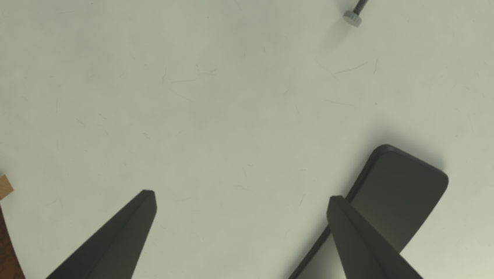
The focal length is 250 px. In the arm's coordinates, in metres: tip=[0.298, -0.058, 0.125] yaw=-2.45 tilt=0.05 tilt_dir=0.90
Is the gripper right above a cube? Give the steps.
Cube: at (4, 187)
Going straight down, the gripper lands at: (245, 170)
Gap right in the image ≈ -0.227 m
Gap up in the image ≈ -0.037 m
Image right, in the arm's axes = (cos(yaw), sin(yaw)) = (cos(-2.45), sin(-2.45)) = (-0.770, -0.638)
Image up, in the arm's axes = (-sin(yaw), cos(yaw)) = (0.638, -0.770)
Move = gap right × image right + gap up × image up = -0.227 × (-0.770, -0.638) + (-0.037) × (0.638, -0.770) = (0.151, 0.173) m
Goal = tip + move = (0.298, -0.058) + (0.151, 0.173) = (0.449, 0.115) m
Length of the move = √(0.151² + 0.173²) = 0.230 m
Lined up (within 0.02 m)? 0.230 ≥ 0.02, so no
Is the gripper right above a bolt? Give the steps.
Bolt: at (354, 15)
Going straight down, the gripper lands at: (245, 170)
Gap right in the image ≈ 0.051 m
Gap up in the image ≈ 0.089 m
Image right, in the arm's axes = (cos(yaw), sin(yaw)) = (cos(-2.45), sin(-2.45)) = (-0.770, -0.638)
Image up, in the arm's axes = (-sin(yaw), cos(yaw)) = (0.638, -0.770)
Move = gap right × image right + gap up × image up = 0.051 × (-0.770, -0.638) + 0.089 × (0.638, -0.770) = (0.018, -0.101) m
Goal = tip + move = (0.298, -0.058) + (0.018, -0.101) = (0.316, -0.159) m
Length of the move = √(0.018² + (-0.101)²) = 0.103 m
Lined up (within 0.02 m)? 0.103 ≥ 0.02, so no
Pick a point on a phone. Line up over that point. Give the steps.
Phone: at (385, 203)
Going straight down, the gripper lands at: (245, 170)
Gap right in the image ≈ 0.090 m
Gap up in the image ≈ -0.017 m
Image right, in the arm's axes = (cos(yaw), sin(yaw)) = (cos(-2.45), sin(-2.45)) = (-0.770, -0.638)
Image up, in the arm's axes = (-sin(yaw), cos(yaw)) = (0.638, -0.770)
Move = gap right × image right + gap up × image up = 0.090 × (-0.770, -0.638) + (-0.017) × (0.638, -0.770) = (-0.080, -0.044) m
Goal = tip + move = (0.298, -0.058) + (-0.080, -0.044) = (0.218, -0.102) m
Length of the move = √((-0.080)² + (-0.044)²) = 0.091 m
Lined up before moving (within 0.02 m)? 0.091 ≥ 0.02, so no
